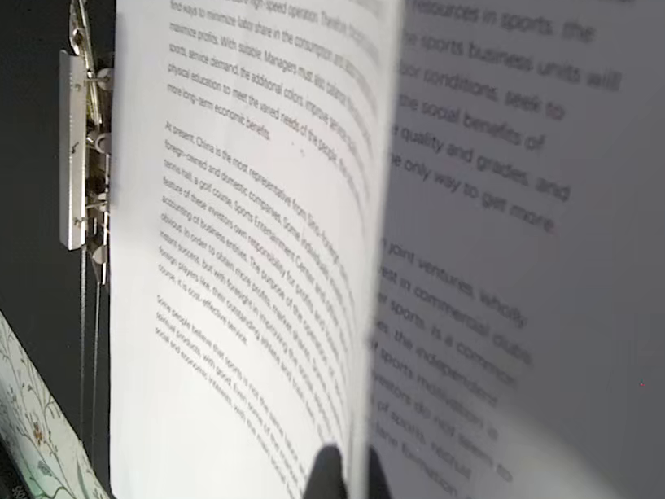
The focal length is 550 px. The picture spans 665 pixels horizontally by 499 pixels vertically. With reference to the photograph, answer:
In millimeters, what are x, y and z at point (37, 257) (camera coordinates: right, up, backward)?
(-167, -2, -322)

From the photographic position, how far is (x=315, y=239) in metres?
0.14

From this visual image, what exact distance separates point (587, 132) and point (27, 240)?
1.073 feet

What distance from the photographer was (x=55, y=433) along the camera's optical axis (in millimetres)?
358

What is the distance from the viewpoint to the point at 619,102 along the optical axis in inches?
3.35

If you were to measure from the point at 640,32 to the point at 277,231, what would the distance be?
0.10 meters

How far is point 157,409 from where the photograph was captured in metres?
0.23

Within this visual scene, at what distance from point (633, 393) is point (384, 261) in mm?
56

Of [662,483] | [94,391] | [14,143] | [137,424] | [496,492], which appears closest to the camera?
[662,483]

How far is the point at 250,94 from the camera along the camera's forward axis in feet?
0.50

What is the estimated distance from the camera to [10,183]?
0.34 m

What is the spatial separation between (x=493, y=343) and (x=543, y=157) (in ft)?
0.12

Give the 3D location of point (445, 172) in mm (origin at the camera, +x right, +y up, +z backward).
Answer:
(23, 16, -112)

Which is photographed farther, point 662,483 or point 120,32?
point 120,32

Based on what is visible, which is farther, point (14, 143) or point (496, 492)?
point (14, 143)

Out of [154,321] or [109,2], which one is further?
[154,321]

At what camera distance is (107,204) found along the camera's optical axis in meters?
0.23

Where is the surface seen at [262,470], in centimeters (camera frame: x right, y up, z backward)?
(-2.2, -6.3, -18.6)

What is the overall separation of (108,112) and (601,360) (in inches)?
7.47

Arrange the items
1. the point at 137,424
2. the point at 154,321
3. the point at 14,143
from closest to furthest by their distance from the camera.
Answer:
1. the point at 154,321
2. the point at 137,424
3. the point at 14,143

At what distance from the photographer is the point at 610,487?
0.339 ft

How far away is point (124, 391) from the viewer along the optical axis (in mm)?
256

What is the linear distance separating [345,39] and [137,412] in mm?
189
